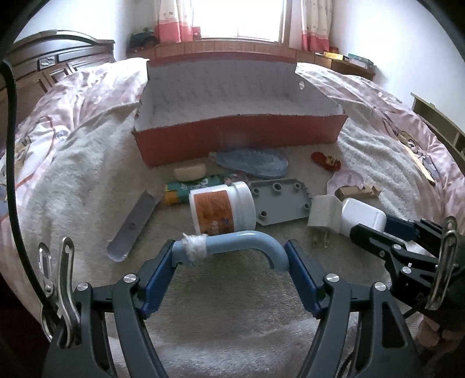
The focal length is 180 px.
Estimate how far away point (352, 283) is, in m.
0.12
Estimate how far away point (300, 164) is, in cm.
20.1
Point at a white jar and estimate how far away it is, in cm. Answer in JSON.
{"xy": [222, 208], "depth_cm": 12.0}
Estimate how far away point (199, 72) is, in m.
0.24
